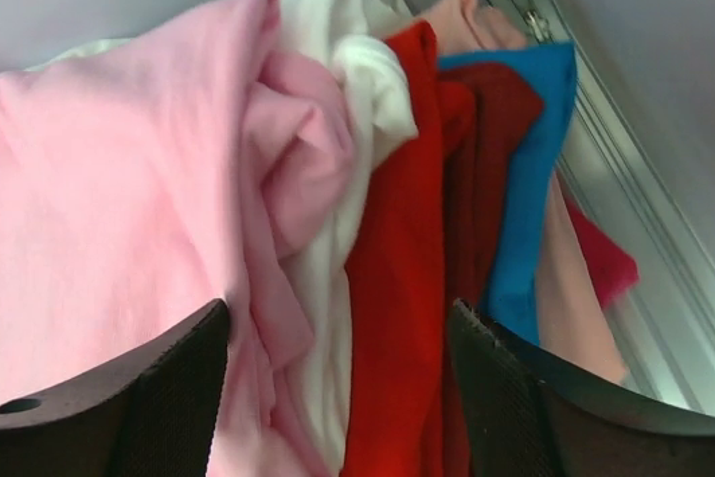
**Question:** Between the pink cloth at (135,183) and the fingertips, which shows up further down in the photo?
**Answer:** The fingertips are further down in the photo.

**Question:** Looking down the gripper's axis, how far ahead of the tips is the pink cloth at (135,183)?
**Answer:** Close to 5.1 cm.

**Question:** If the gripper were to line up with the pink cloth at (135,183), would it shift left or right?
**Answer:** My answer: left.

